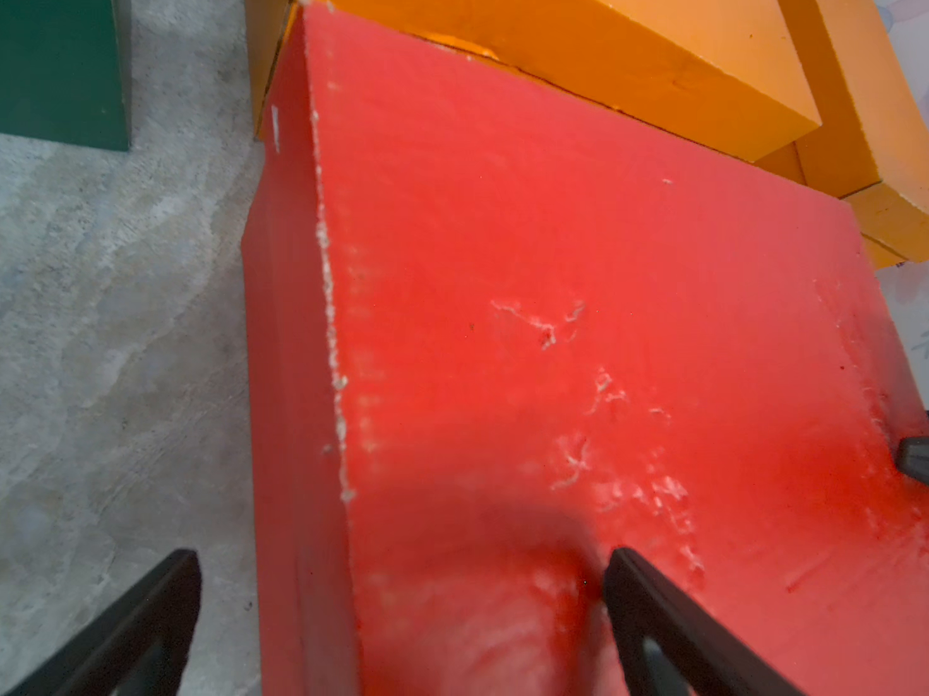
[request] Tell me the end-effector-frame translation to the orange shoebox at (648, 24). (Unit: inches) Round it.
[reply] Right 4 inches, up 4 inches, forward 6 inches.
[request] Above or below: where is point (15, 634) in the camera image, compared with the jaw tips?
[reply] Below.
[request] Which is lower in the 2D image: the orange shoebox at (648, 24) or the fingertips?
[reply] The fingertips.
